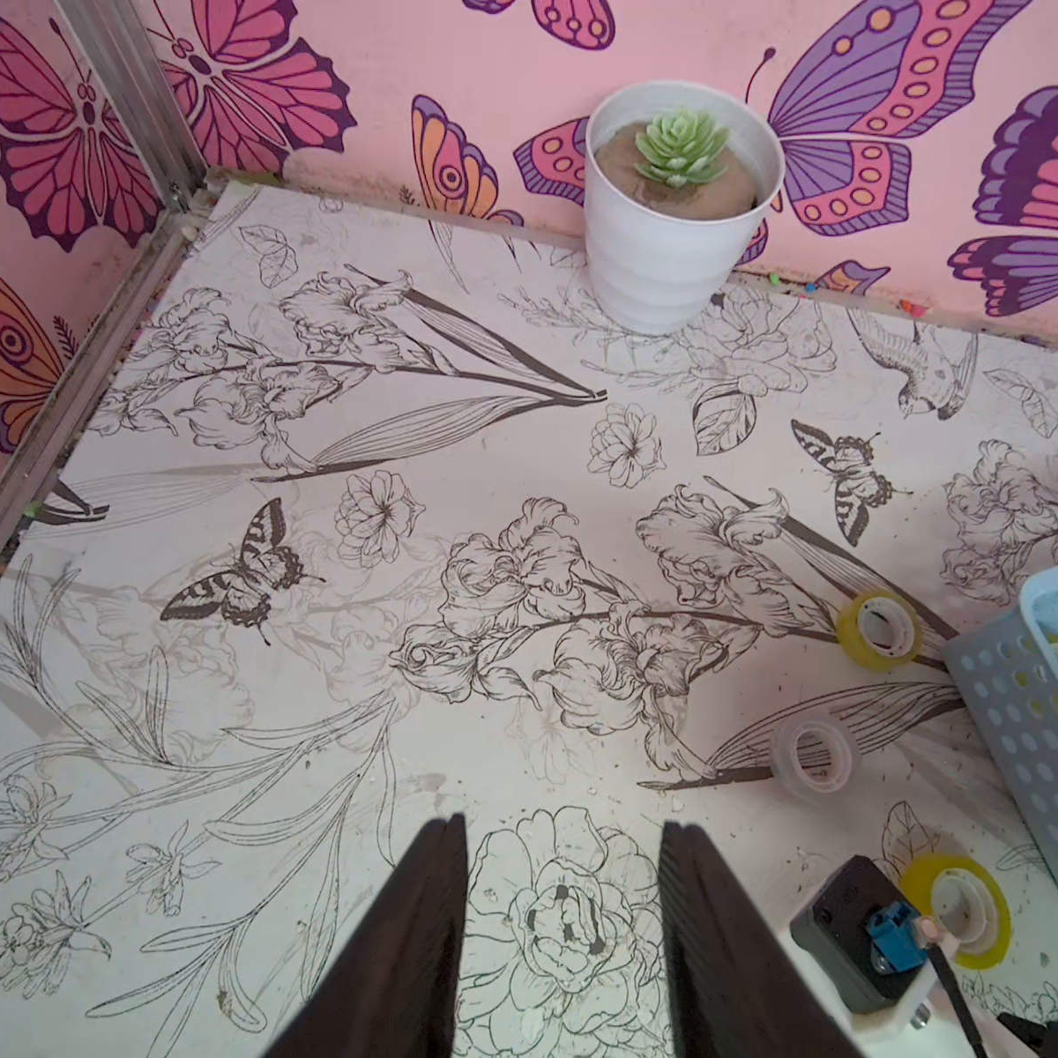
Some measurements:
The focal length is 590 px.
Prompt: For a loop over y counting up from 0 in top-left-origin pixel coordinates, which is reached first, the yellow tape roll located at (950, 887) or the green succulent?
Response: The green succulent.

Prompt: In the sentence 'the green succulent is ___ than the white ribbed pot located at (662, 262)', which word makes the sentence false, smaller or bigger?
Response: Bigger.

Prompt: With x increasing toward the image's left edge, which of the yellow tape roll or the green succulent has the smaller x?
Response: The yellow tape roll.

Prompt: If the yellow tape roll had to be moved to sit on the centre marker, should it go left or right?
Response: Left.

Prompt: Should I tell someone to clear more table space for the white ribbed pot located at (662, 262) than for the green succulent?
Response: Yes.

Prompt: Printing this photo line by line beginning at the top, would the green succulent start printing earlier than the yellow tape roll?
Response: Yes.

